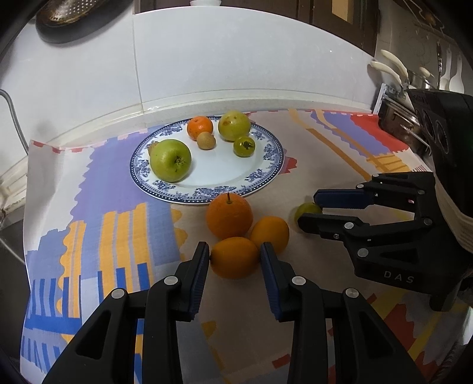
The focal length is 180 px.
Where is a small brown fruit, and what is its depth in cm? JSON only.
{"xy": [206, 140], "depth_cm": 24.5}
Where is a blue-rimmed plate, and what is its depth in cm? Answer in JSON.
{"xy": [266, 174], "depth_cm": 20.9}
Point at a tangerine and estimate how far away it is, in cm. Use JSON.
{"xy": [199, 127], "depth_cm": 25.6}
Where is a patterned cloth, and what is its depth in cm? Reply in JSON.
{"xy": [118, 224], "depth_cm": 16.6}
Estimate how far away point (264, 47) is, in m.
0.262
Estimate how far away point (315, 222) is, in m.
0.137
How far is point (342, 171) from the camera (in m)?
0.244
